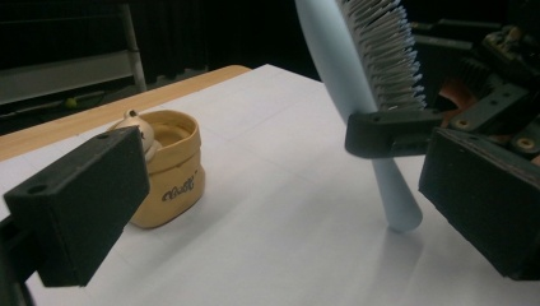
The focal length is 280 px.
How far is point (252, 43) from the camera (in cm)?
154.2
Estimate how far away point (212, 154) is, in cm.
33.6
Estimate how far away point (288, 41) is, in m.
1.376
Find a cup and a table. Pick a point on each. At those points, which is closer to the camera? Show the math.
Cup: at (167, 167), depth ≈ 21.8 cm
Table: at (280, 211), depth ≈ 27.1 cm
Comparison: 21.8 < 27.1
Closer to the camera: cup
